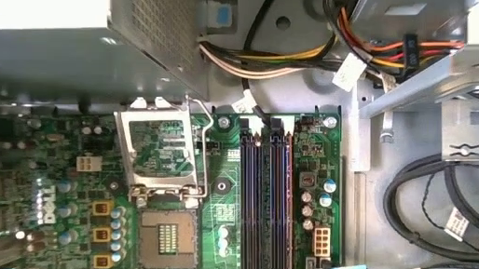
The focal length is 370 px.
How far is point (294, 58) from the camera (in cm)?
25.1
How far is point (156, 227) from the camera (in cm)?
25.3
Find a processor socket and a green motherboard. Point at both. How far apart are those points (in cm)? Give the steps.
Processor socket: at (166, 238), depth: about 25.5 cm
Green motherboard: at (66, 221), depth: about 25.7 cm
Offset in the image plane: about 7.2 cm
Depth offset = 25.7 - 25.5 = 0.2 cm
Straight-line distance = sqrt(offset in the image plane^2 + depth offset^2) = sqrt(7.2^2 + 0.2^2) = 7.2 cm
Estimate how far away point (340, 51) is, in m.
0.257
